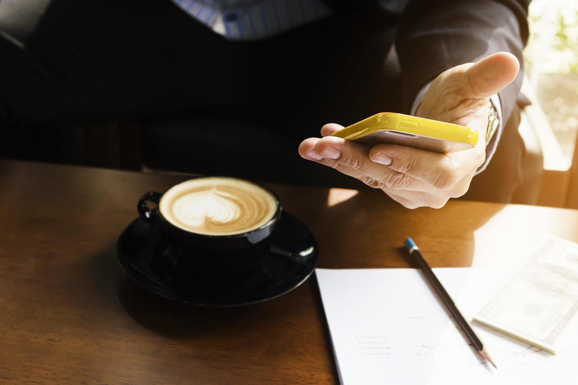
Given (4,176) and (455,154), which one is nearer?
(455,154)

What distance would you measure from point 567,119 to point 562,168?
5.09 ft

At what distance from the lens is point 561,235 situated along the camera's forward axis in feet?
2.03

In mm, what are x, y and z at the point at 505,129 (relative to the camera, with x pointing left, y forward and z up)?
(-442, 961, 128)

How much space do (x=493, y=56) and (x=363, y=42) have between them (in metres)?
0.65

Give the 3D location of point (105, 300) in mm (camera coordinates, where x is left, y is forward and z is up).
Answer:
(179, 461, -105)

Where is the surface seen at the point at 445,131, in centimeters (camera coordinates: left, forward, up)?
(-11, 34, 4)

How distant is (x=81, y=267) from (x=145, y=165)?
75cm

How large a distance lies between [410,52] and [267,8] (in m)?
0.43

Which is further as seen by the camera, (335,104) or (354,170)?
(335,104)

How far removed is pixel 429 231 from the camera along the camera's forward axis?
2.02 feet

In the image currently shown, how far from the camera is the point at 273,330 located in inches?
17.2

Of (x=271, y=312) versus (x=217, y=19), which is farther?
(x=217, y=19)

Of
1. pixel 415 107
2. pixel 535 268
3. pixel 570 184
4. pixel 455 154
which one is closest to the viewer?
pixel 455 154

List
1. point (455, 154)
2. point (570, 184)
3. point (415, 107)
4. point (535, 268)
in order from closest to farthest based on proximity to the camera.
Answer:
point (455, 154), point (535, 268), point (415, 107), point (570, 184)

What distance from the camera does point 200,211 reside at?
51 cm

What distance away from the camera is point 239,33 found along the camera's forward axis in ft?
3.56

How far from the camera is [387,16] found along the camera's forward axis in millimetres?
1079

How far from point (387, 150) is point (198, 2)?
800mm

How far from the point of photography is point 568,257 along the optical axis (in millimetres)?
559

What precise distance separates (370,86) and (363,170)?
0.61 m

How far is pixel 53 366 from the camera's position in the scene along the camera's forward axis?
0.38 metres

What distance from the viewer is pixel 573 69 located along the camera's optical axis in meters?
2.30
